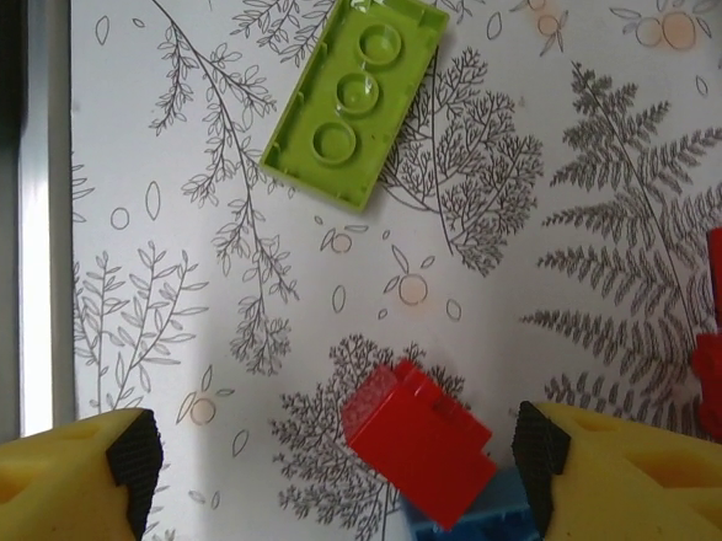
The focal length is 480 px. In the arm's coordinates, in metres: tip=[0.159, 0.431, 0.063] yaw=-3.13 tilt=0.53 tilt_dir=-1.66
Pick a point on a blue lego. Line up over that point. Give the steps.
Blue lego: at (498, 515)
Going straight down, the gripper lands at: (326, 381)
Error right in the image: about 0.046 m
Error up in the image: about -0.036 m
Image right, in the arm's axes = (cos(yaw), sin(yaw)) = (cos(-3.13), sin(-3.13)) = (-1.000, -0.012)
Image up, in the arm's axes = (-sin(yaw), cos(yaw)) = (0.012, -1.000)
Move = error right * image right + error up * image up = 0.046 * (-1.000, -0.012) + (-0.036) * (0.012, -1.000) = (-0.046, 0.035) m
Goal = tip + move = (0.159, 0.431) + (-0.046, 0.035) = (0.113, 0.466) m
Distance to move = sqrt((-0.046)^2 + 0.035^2) = 0.058 m
Lined up before the move (within 0.02 m)? 0.058 >= 0.02, so no
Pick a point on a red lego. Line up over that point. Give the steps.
Red lego: at (415, 435)
Going straight down, the gripper lands at: (326, 381)
Error right in the image: about 0.020 m
Error up in the image: about -0.007 m
Image right, in the arm's axes = (cos(yaw), sin(yaw)) = (cos(-3.13), sin(-3.13)) = (-1.000, -0.012)
Image up, in the arm's axes = (-sin(yaw), cos(yaw)) = (0.012, -1.000)
Move = error right * image right + error up * image up = 0.020 * (-1.000, -0.012) + (-0.007) * (0.012, -1.000) = (-0.020, 0.007) m
Goal = tip + move = (0.159, 0.431) + (-0.020, 0.007) = (0.139, 0.438) m
Distance to move = sqrt((-0.020)^2 + 0.007^2) = 0.021 m
Lined up before the move (within 0.02 m)? 0.021 >= 0.02, so no
